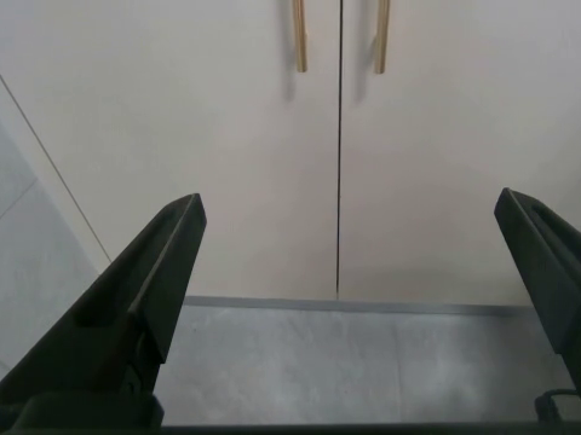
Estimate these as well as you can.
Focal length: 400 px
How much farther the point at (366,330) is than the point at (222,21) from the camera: 35.3 cm.
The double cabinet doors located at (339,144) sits 46.0 cm from the camera.
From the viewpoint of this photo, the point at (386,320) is 74.1 cm away.
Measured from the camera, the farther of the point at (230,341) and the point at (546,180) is the point at (230,341).
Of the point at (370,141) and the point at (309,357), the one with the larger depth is the point at (309,357).
